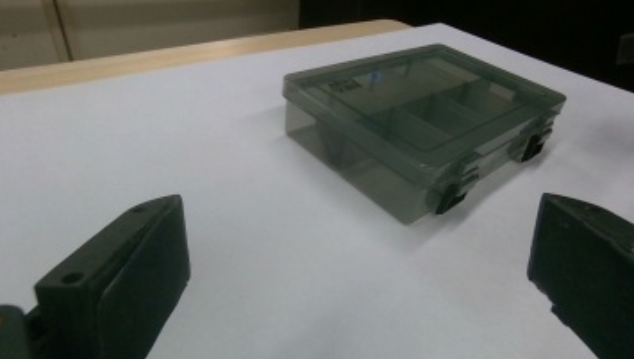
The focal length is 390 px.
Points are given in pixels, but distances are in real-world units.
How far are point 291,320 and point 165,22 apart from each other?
1.56 metres

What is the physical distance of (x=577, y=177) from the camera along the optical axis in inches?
12.20

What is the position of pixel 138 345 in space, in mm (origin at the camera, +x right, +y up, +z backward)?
(-32, -30, -69)

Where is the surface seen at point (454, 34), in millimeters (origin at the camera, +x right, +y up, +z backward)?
(214, 225, -606)

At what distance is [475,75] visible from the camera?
357 mm

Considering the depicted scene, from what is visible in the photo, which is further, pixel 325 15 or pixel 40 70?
pixel 325 15

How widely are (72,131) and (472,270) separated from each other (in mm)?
281

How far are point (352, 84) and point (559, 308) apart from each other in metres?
0.23

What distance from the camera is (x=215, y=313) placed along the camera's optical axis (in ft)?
0.57

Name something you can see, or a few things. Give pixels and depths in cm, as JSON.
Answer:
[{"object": "box", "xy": [422, 125], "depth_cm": 25.0}]

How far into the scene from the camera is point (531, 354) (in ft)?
0.58

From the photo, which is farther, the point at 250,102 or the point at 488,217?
the point at 250,102

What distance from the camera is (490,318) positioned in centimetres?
19.1

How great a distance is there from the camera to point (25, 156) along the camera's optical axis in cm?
24.7

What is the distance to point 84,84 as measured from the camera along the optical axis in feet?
1.08

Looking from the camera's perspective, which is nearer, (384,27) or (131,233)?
(131,233)

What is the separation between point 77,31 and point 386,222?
1.42 metres

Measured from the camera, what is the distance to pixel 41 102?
300 millimetres
